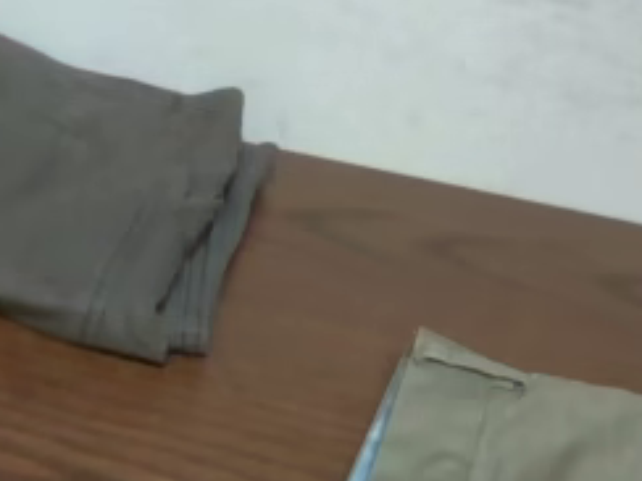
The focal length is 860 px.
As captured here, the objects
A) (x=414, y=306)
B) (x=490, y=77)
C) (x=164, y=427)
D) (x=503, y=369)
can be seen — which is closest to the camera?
(x=164, y=427)

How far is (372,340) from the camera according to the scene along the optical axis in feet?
1.403

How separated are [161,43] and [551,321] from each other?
30.9cm

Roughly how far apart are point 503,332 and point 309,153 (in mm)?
214

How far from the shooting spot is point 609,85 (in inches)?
22.16

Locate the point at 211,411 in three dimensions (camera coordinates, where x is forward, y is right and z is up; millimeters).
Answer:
(360, -47, -73)

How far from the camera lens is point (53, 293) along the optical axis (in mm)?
377

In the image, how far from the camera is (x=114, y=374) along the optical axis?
36.9 centimetres

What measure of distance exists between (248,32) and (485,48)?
0.503 feet

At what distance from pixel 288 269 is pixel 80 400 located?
0.155m

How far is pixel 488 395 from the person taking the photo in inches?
15.93

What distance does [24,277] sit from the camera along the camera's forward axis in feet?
1.253

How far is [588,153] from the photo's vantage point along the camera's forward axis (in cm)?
58.7

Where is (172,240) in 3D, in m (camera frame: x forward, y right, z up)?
(0.420, -0.073, 0.000)

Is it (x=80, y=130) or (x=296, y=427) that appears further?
(x=80, y=130)

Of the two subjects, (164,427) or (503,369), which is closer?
(164,427)

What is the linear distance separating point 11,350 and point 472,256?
27.7cm

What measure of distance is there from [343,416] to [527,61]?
29.6cm

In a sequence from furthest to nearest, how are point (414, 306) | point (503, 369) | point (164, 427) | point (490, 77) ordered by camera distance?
1. point (490, 77)
2. point (414, 306)
3. point (503, 369)
4. point (164, 427)

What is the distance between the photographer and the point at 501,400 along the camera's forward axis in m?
0.402

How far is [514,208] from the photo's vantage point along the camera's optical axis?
0.597 metres

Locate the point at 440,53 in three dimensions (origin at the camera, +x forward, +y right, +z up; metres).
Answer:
(0.562, 0.077, 0.120)
